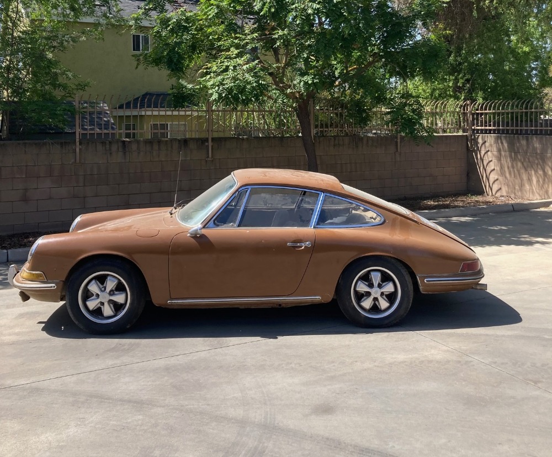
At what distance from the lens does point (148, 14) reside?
13.0 m

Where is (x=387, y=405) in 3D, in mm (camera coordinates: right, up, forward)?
(763, -1212, 4270)

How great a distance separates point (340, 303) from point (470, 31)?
13.8 meters

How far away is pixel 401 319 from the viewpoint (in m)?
5.96

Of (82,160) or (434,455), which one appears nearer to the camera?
(434,455)

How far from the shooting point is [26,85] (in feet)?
37.9

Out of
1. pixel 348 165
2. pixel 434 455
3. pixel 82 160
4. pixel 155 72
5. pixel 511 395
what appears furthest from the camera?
pixel 155 72

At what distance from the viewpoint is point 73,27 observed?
14.0 m

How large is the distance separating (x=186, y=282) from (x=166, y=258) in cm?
29

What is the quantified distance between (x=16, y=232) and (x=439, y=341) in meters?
7.77

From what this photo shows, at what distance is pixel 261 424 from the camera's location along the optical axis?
13.1 feet

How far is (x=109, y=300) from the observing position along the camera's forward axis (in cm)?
559

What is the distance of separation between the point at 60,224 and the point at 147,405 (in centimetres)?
746

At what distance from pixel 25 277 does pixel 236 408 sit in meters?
2.59

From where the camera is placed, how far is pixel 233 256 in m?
5.66

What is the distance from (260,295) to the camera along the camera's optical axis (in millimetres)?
5746

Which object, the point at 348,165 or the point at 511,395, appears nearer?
the point at 511,395

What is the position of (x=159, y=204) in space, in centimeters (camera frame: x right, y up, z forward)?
(-223, 46, 1194)

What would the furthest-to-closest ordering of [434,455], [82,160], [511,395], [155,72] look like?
1. [155,72]
2. [82,160]
3. [511,395]
4. [434,455]

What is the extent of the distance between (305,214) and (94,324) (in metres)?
2.17

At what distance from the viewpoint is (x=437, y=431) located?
3.93 meters

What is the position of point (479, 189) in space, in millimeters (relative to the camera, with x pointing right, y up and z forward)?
(5104, 990, 15688)

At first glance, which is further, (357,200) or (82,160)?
(82,160)
